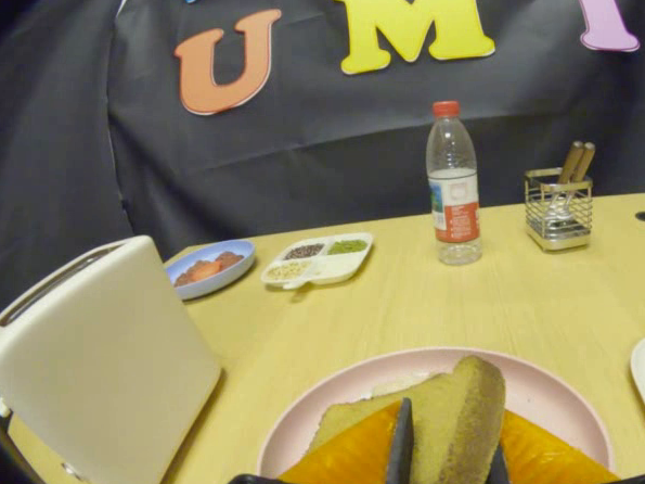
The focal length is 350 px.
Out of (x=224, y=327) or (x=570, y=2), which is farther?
(x=570, y=2)

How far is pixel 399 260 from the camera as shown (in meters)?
0.49

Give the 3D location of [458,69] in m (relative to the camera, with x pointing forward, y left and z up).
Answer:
(0.643, -0.258, 0.442)

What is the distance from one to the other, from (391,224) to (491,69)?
1.494ft

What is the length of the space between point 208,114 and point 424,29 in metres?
0.57

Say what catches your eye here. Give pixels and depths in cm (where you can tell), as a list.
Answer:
- divided white dish [318,257]: 54.3 cm
- orange slice [551,466]: 6.4 cm
- wooden table [534,302]: 30.0 cm
- water bottle [453,187]
- white toaster [101,366]
- pink plate [562,398]: 15.7 cm

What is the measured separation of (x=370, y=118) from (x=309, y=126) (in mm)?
141

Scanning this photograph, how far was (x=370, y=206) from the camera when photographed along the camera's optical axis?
791mm

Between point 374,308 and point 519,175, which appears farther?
point 519,175

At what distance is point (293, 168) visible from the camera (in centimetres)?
81.0

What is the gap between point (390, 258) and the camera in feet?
1.67

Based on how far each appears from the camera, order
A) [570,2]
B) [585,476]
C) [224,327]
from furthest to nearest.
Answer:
1. [570,2]
2. [224,327]
3. [585,476]

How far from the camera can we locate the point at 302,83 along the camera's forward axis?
0.75m

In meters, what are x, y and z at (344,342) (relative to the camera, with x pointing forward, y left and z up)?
(0.329, -0.017, -0.111)

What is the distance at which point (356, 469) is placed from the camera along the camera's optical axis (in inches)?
3.33

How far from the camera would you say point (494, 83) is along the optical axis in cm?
62.6

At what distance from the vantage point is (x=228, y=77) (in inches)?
31.02

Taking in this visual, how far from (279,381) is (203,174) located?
0.73 m
